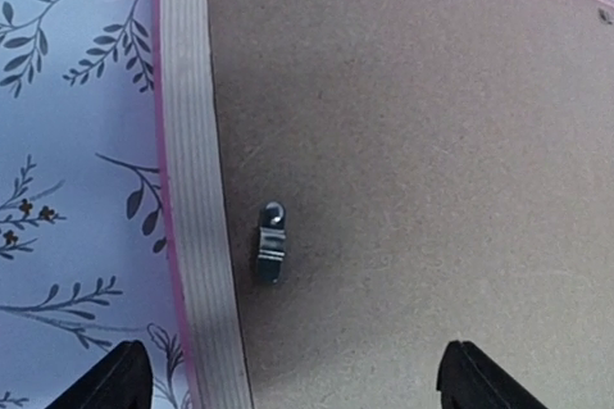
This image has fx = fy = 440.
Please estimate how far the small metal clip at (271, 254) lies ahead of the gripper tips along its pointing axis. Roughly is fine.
43 mm from the fingertips.
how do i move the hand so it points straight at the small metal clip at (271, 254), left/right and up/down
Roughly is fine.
That's 8 mm left and 0 mm up.
